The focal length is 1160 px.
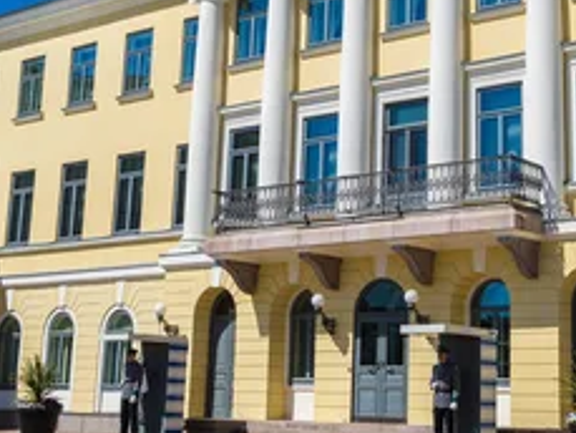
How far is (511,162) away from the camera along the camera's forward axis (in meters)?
20.9

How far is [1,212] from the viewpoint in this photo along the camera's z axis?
32633 mm

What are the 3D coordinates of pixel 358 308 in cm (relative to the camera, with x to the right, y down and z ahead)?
(142, 182, 2340)

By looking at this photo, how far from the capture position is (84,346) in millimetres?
29503

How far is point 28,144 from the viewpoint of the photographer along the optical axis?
3218cm

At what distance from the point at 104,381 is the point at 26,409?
627cm

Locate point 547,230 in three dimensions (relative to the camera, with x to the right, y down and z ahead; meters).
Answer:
(4.61, 0.26, 20.45)

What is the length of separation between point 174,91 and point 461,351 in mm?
13032

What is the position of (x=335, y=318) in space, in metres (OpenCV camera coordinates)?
(0.97, 2.03, 23.52)

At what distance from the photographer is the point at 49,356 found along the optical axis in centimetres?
3065

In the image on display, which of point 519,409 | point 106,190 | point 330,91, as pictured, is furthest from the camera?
point 106,190

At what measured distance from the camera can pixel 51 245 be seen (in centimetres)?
3084

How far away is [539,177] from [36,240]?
15428mm

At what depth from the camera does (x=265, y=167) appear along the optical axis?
82.9ft

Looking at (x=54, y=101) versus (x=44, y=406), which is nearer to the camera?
(x=44, y=406)

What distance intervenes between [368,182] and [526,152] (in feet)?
11.5

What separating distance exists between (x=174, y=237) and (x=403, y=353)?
7494 mm

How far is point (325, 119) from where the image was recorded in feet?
82.0

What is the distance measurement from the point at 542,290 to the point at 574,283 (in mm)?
594

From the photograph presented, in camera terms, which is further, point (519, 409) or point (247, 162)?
point (247, 162)

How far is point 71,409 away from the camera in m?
29.2

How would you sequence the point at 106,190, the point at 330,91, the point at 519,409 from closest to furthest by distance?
the point at 519,409 → the point at 330,91 → the point at 106,190

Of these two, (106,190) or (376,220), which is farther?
(106,190)
